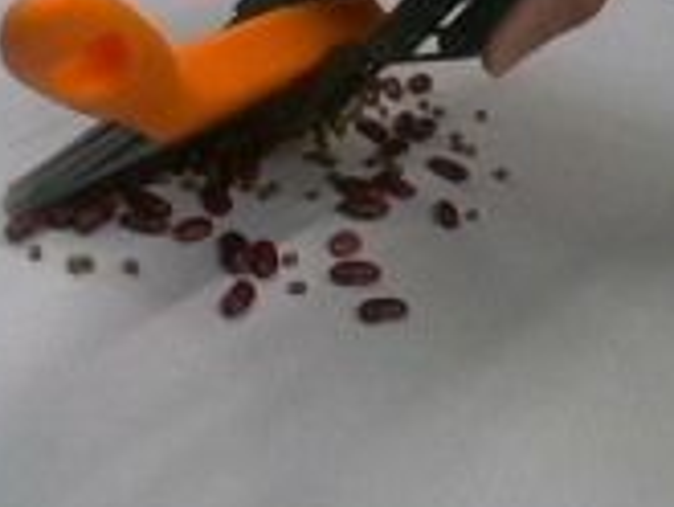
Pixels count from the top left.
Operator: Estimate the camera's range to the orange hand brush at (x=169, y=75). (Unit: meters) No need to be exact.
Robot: Somewhere near 0.22 meters.
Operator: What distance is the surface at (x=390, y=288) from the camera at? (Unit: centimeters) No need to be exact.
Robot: It's roughly 28 centimeters from the lens.
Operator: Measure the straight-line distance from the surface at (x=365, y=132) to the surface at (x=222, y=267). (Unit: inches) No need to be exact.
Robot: They're about 4 inches apart.
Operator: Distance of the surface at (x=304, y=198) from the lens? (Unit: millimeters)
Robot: Somewhere near 301 millimeters.
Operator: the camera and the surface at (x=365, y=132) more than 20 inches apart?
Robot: No.
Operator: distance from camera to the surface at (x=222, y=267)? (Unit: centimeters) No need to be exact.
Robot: The camera is 26 centimeters from the surface at (x=222, y=267).
